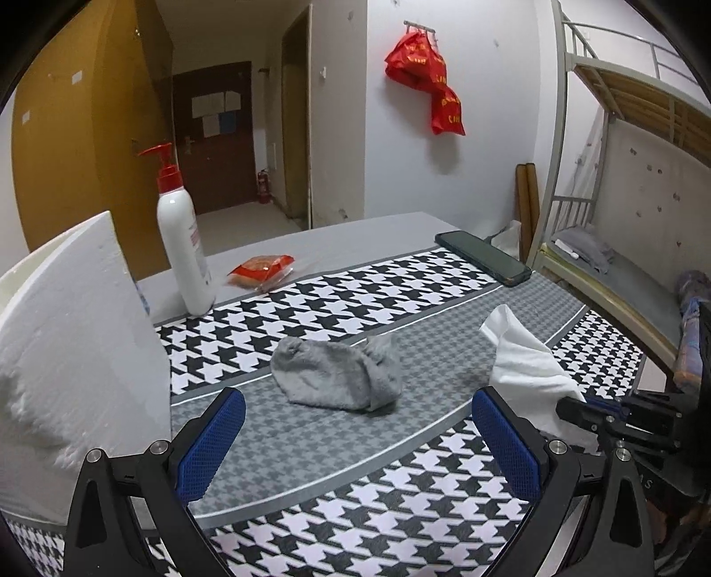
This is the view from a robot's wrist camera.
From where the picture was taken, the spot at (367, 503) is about 0.141 m away.
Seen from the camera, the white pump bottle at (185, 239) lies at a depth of 0.235 m.
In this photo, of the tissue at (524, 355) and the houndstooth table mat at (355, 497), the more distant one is the tissue.
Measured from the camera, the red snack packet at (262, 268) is 0.325 m away.
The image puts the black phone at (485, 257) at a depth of 0.383 m.
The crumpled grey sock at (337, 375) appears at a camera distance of 0.212 m.
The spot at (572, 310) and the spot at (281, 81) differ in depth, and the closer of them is the spot at (572, 310).
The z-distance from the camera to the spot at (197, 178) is 2.821 m.
